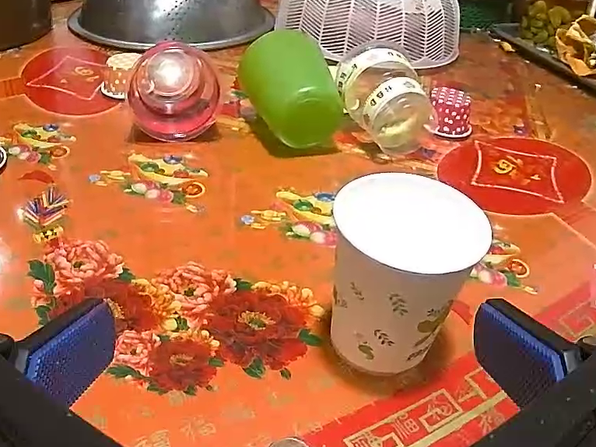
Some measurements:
Q: Would the camera flash's light be weaker by the time it reached the pink cup at column 173, row 92 than at the paper cup at column 399, row 275?
A: yes
Q: Would it be correct to say the paper cup at column 399, row 275 sits farther from the lens than the green cup at column 290, row 88?
A: no
Q: Which of the pink cup at column 173, row 92 or the green cup at column 290, row 88 does not have the other one to its left, from the camera's view?
A: the pink cup
Q: If you walked around to the far side and faced the camera, would the pink cup at column 173, row 92 be on your right or left relative to the green cup at column 290, row 88?
A: right
